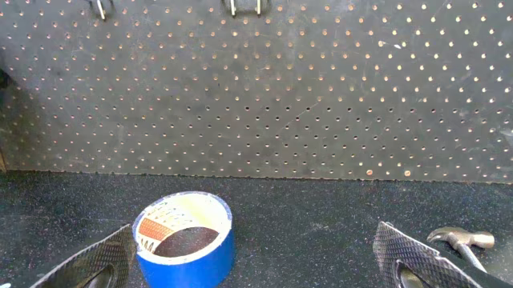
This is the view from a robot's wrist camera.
Along the approach direction, how far must the gripper still advance to reach the tape roll (metres)?
0.068 m
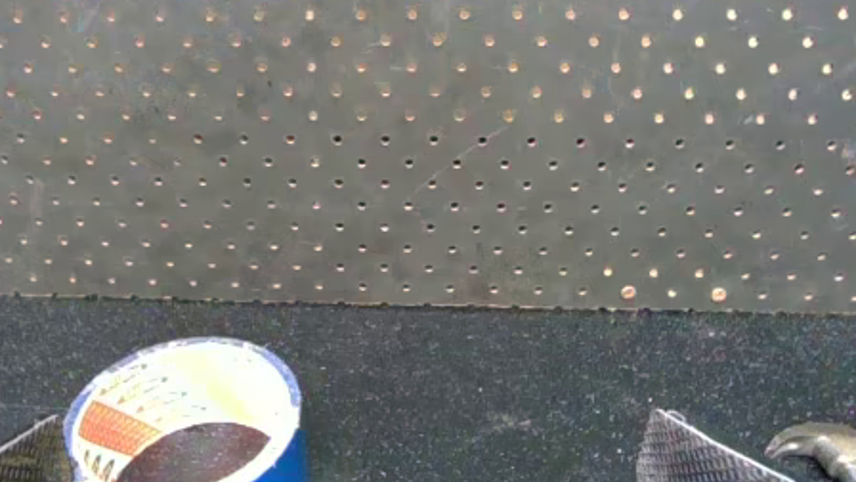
Along the approach direction, how far must the gripper still advance to reach the hammer (metres)?
0.120 m
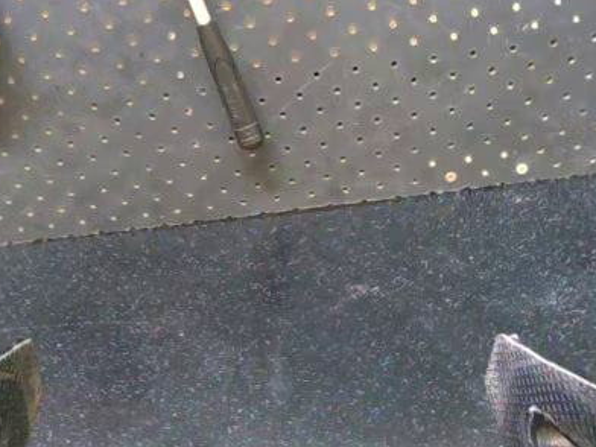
Along the approach direction, how far must the gripper still advance to reach the pegboard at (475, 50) (metres)?
0.260 m
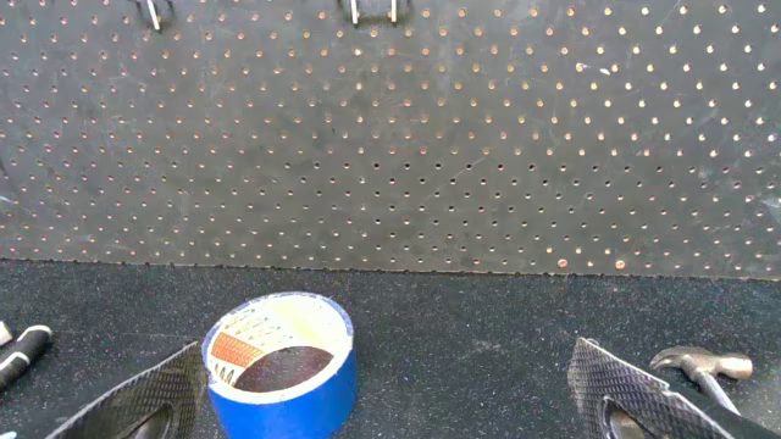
Along the approach direction, how far must the gripper still advance to reach the hammer (metres)?
0.122 m
